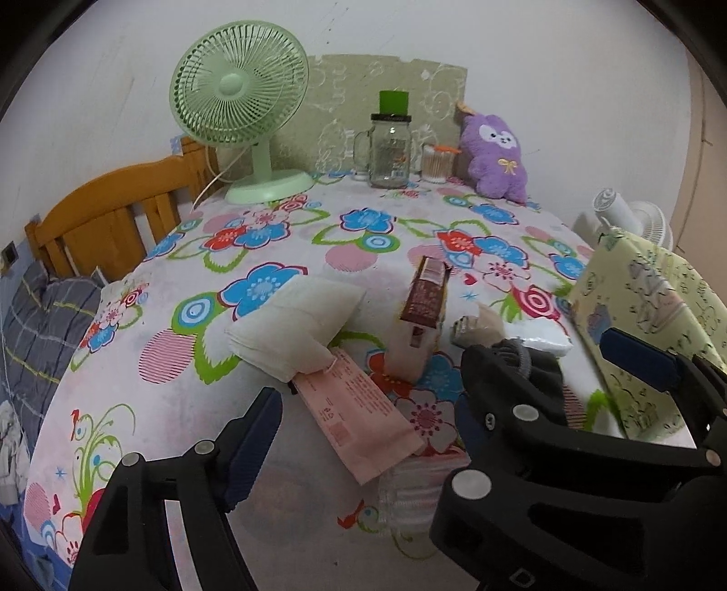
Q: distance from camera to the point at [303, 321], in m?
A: 0.176 metres
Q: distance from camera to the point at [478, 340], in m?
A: 0.184 metres
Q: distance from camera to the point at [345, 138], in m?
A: 0.518 metres
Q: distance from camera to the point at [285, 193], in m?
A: 0.435 metres
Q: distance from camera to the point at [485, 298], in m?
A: 0.239 metres
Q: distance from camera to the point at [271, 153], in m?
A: 0.522 metres
